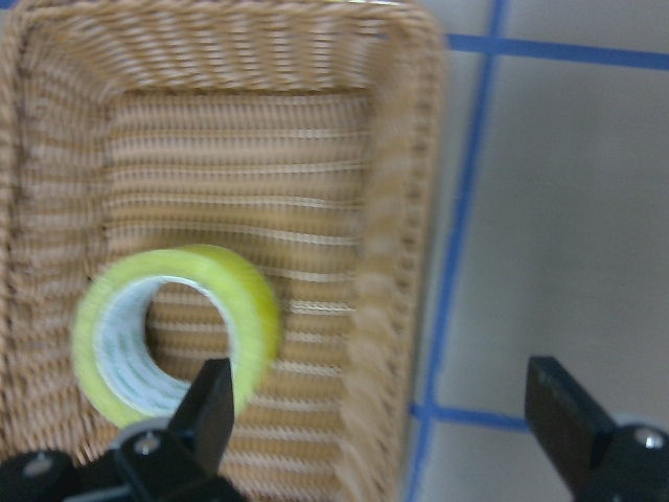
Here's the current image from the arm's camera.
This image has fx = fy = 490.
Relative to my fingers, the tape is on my left.
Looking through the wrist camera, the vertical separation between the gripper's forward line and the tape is 6.0 cm down.
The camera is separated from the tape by 27.7 cm.
